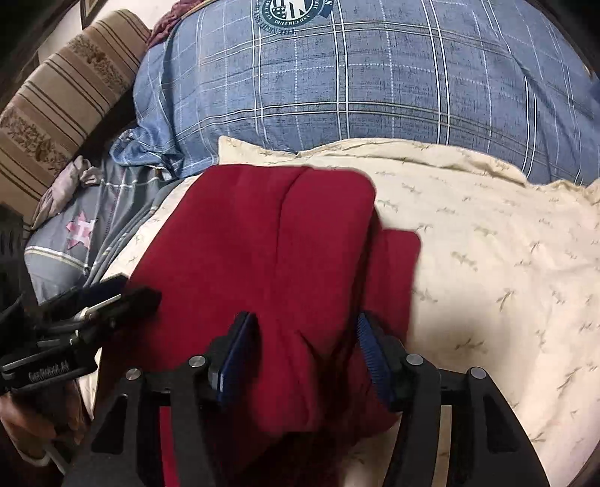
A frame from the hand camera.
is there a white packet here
Nope.

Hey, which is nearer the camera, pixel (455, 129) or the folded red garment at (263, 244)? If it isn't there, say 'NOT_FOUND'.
The folded red garment at (263, 244).

